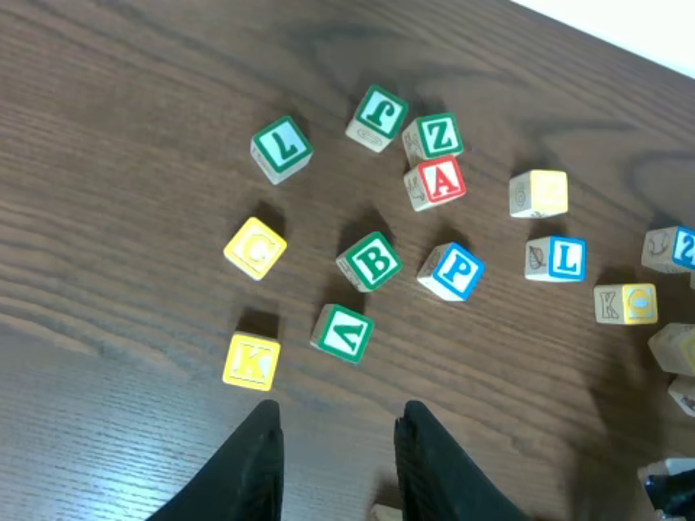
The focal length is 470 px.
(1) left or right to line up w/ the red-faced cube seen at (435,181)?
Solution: Right
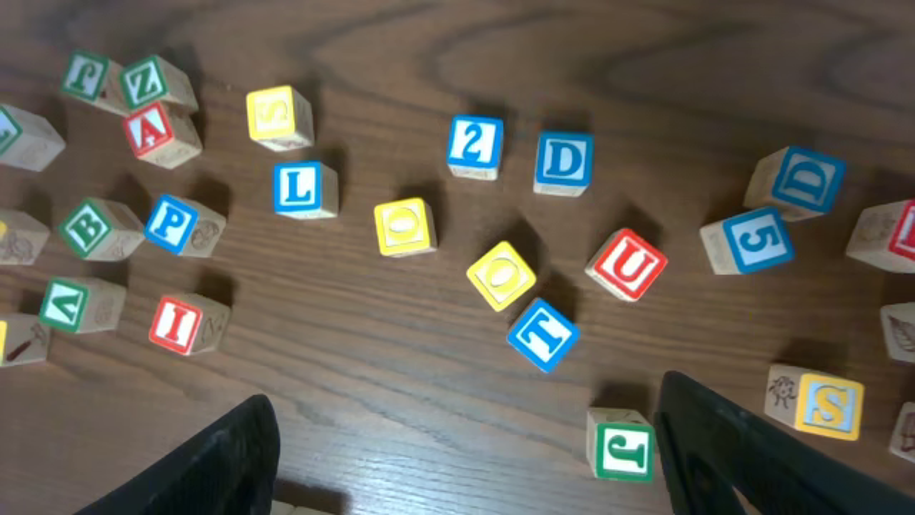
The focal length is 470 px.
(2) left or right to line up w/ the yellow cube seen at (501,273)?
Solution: Right
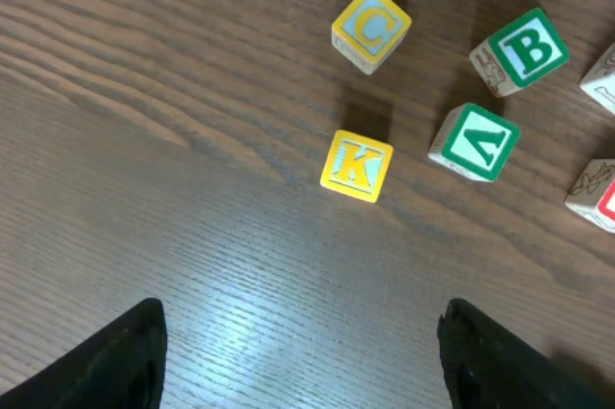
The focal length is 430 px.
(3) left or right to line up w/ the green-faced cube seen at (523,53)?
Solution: Right
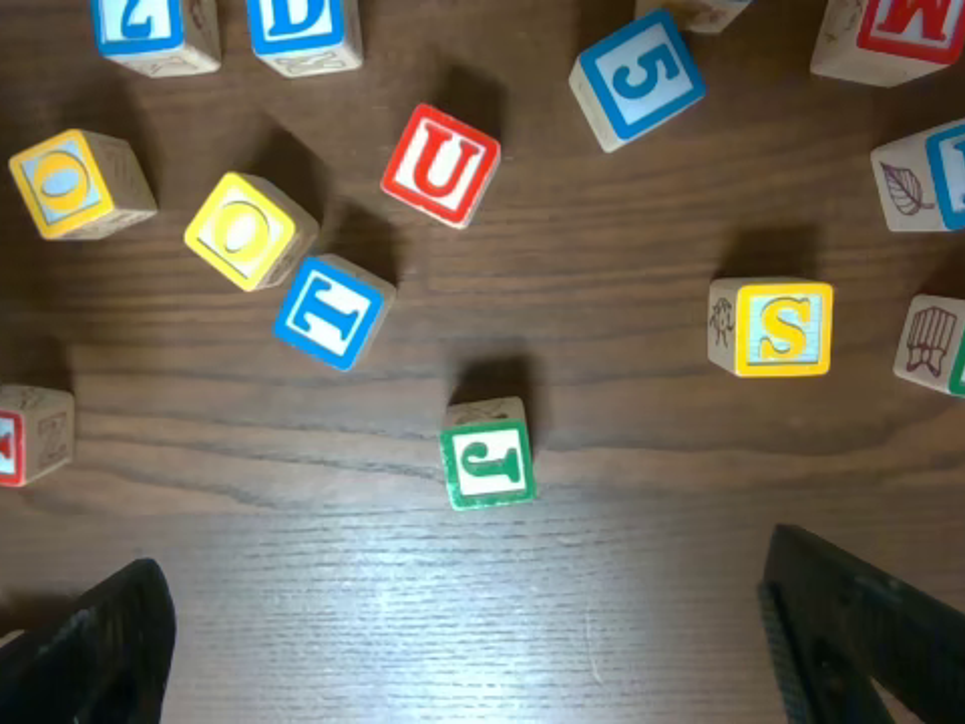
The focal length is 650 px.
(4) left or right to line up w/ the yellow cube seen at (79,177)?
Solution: Left
